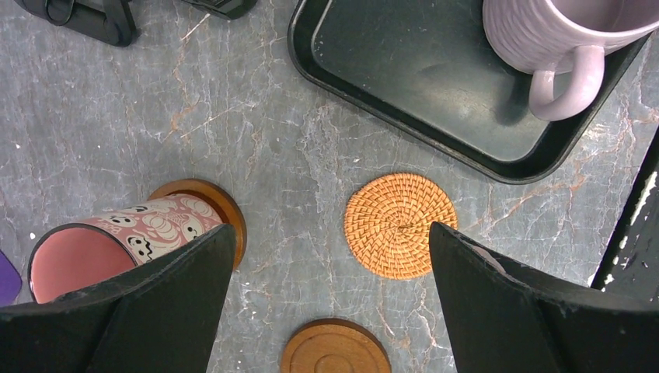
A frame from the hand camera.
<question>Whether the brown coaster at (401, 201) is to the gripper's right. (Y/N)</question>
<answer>Y.</answer>
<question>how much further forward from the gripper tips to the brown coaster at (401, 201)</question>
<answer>9.7 centimetres.</answer>
